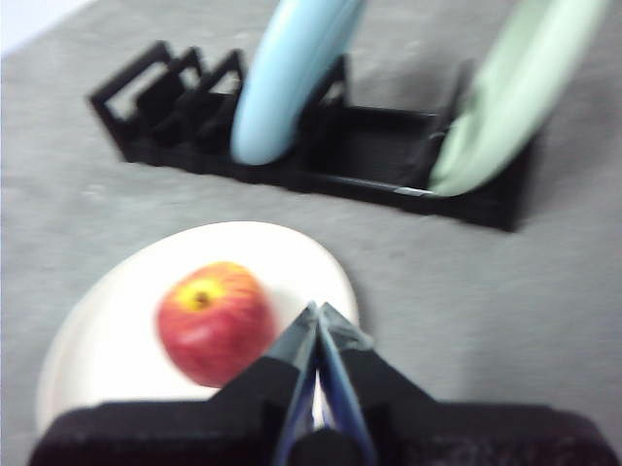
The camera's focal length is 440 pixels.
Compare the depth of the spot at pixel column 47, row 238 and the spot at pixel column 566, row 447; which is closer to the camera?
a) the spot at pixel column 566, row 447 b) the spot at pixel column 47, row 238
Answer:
a) the spot at pixel column 566, row 447
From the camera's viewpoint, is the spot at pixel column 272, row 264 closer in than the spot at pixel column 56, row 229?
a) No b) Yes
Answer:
b) Yes
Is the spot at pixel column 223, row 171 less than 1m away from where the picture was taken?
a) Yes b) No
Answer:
a) Yes
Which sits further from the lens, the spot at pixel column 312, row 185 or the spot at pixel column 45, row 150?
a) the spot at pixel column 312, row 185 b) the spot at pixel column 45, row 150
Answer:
b) the spot at pixel column 45, row 150
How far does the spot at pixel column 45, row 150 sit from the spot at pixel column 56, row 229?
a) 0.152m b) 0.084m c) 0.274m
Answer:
a) 0.152m
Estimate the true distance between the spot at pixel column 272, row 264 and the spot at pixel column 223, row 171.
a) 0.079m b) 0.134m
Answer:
b) 0.134m
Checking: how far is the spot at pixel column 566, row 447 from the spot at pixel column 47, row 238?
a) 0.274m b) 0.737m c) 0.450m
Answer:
c) 0.450m
